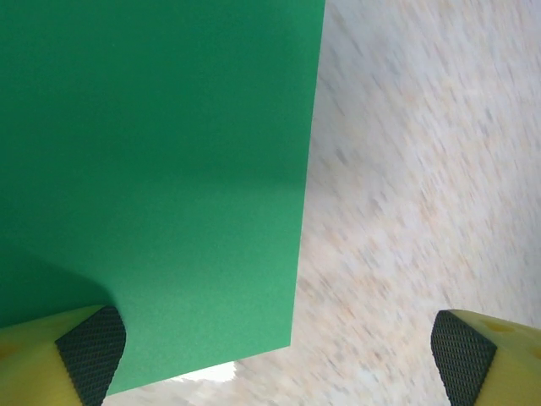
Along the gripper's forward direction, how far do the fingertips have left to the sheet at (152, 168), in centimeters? 1.7 cm
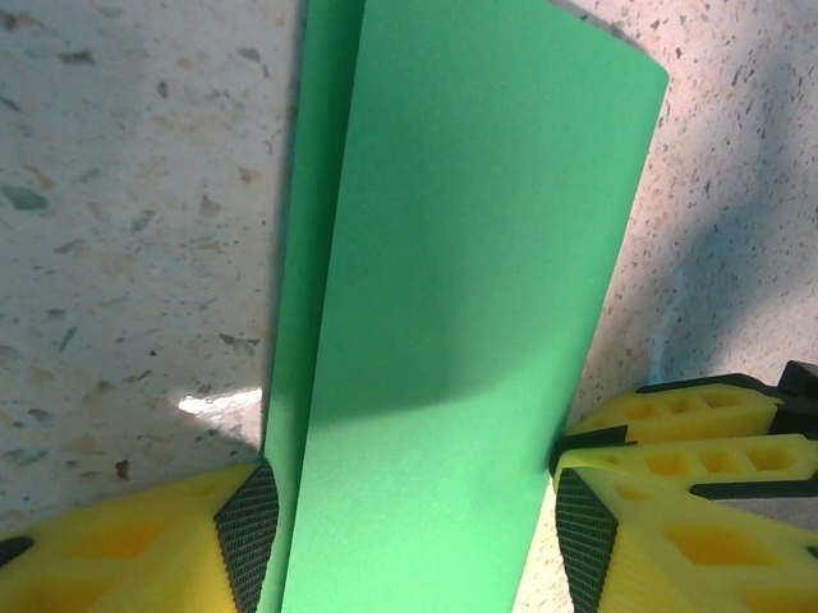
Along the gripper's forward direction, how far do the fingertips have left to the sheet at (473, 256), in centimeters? 3.1 cm
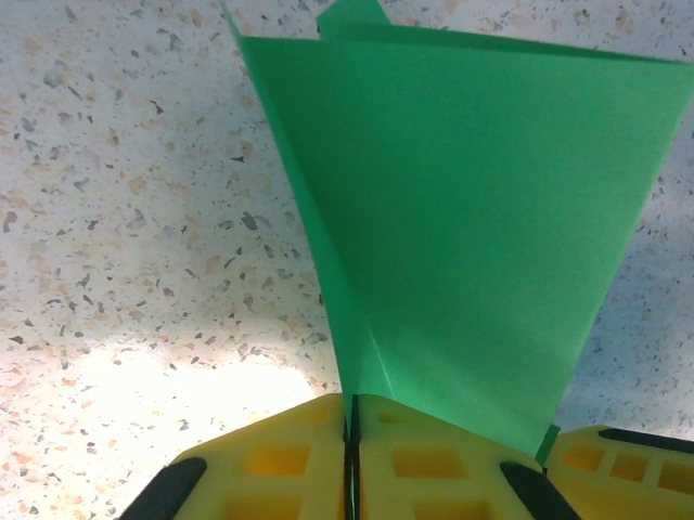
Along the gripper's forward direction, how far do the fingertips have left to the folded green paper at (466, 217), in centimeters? 4.8 cm
